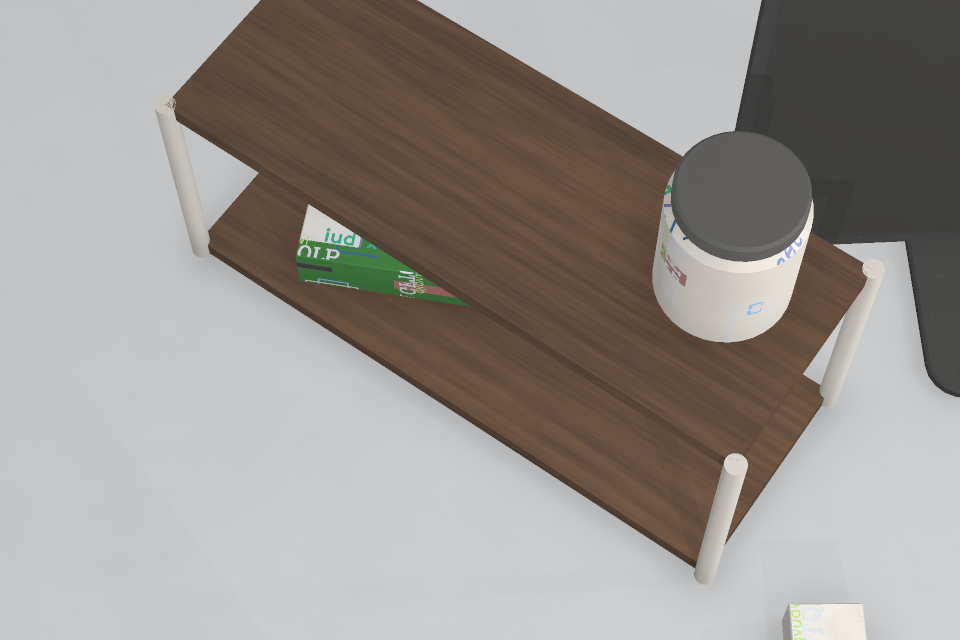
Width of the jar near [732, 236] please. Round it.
About 8 centimetres across.

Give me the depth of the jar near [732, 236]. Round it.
It's roughly 113 centimetres from the lens.

